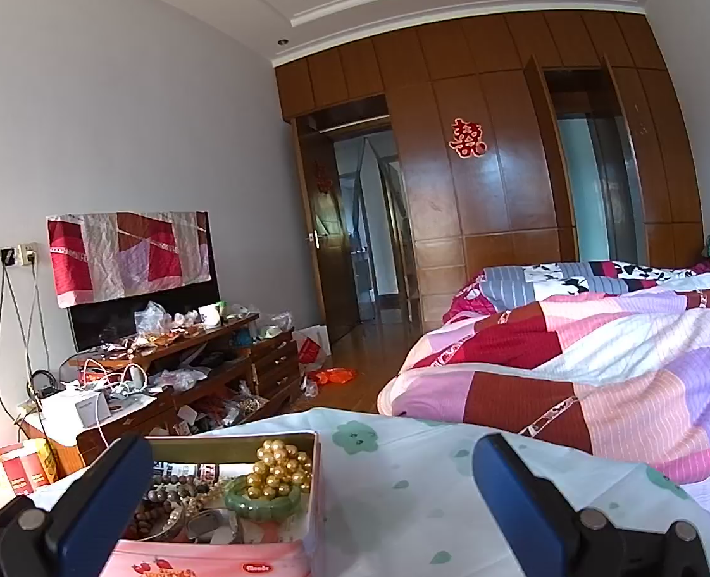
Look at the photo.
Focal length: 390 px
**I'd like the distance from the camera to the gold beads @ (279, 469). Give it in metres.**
0.27 meters.

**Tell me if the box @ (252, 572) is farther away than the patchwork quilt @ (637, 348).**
No.

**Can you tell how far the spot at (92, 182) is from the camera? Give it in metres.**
1.45 meters.

